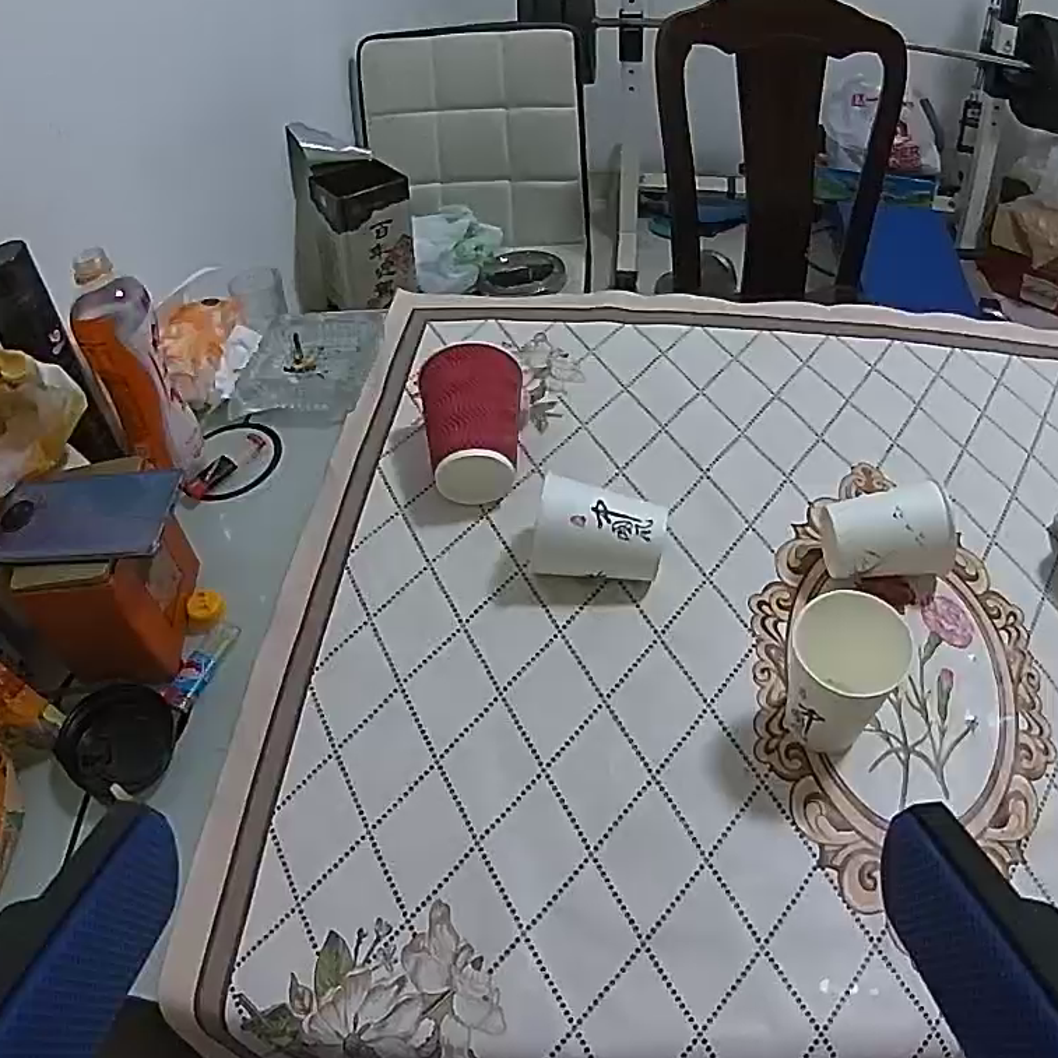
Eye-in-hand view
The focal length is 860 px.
Since the plain white cup at (847, 640) won't move, the red cup at (474, 387) must go to the right in the image to meet it.
The answer for where the plain white cup at (847, 640) is vertically in the image relative to the red cup at (474, 387) is down.
direction to move the plain white cup at (847, 640) to reach the white paper cup at (605, 533), left or right: left
